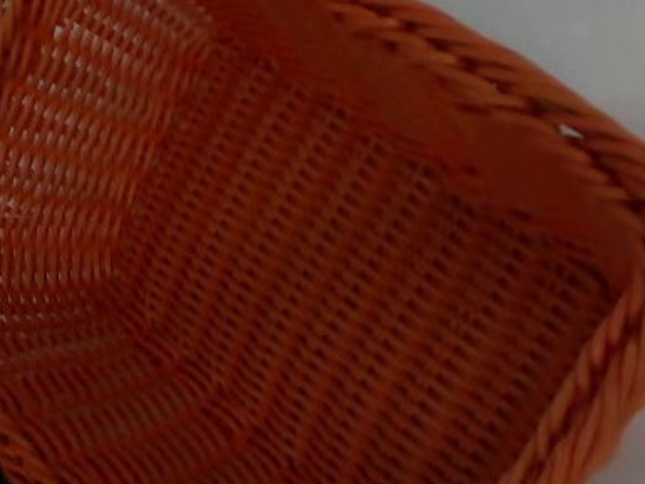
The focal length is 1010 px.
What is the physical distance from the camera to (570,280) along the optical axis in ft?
1.200

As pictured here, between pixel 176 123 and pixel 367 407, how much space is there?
0.167 m

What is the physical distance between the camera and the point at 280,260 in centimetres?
43.3

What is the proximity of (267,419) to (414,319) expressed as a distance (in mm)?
76

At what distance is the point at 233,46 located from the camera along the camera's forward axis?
0.460m

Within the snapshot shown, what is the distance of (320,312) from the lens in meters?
0.417

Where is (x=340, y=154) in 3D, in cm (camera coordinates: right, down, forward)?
(0.8, -3.7, 42.6)

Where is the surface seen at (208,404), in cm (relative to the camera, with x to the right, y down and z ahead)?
(-4.8, 6.8, 42.9)

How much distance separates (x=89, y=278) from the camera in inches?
18.44

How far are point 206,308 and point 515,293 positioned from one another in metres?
0.142

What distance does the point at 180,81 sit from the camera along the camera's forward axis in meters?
0.470

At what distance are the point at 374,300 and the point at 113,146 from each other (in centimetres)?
14.9

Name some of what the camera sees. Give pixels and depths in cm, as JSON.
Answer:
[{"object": "orange basket", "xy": [292, 285], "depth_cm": 42.7}]

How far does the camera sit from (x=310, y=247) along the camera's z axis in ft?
1.399

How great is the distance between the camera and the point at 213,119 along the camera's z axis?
464 millimetres
